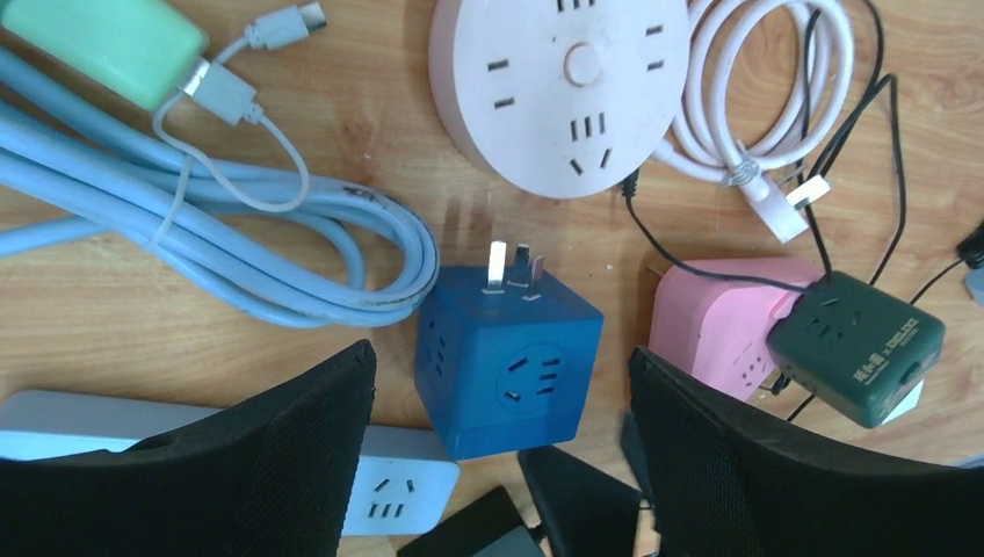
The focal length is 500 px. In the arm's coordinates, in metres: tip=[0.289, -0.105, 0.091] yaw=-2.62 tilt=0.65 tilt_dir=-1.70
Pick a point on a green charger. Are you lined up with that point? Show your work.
Green charger: pixel (128, 41)
Where the gripper would land if it went straight down: (448, 290)
Gap right in the picture ≈ -0.084 m
Gap up in the picture ≈ 0.081 m
Picture right, in the arm's axes = (cos(yaw), sin(yaw)) = (cos(-2.62), sin(-2.62)) = (-0.867, -0.498)
Picture up, in the arm's axes = (-sin(yaw), cos(yaw)) = (0.498, -0.867)
Move = gap right × picture right + gap up × picture up = -0.084 × (-0.867, -0.498) + 0.081 × (0.498, -0.867) = (0.113, -0.028) m
Goal = tip + move = (0.289, -0.105) + (0.113, -0.028) = (0.402, -0.133) m
Length of the move = √(0.113² + (-0.028)²) = 0.116 m
Lined up (within 0.02 m)? 0.116 ≥ 0.02, so no
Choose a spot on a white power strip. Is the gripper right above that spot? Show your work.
White power strip: pixel (56, 424)
Where the gripper would land if it went straight down: (448, 290)
Gap right in the picture ≈ -0.132 m
Gap up in the picture ≈ -0.034 m
Picture right, in the arm's axes = (cos(yaw), sin(yaw)) = (cos(-2.62), sin(-2.62)) = (-0.867, -0.498)
Picture up, in the arm's axes = (-sin(yaw), cos(yaw)) = (0.498, -0.867)
Move = gap right × picture right + gap up × picture up = -0.132 × (-0.867, -0.498) + (-0.034) × (0.498, -0.867) = (0.098, 0.095) m
Goal = tip + move = (0.289, -0.105) + (0.098, 0.095) = (0.387, -0.010) m
Length of the move = √(0.098² + 0.095²) = 0.136 m
Lined up (within 0.02 m)? 0.136 ≥ 0.02, so no
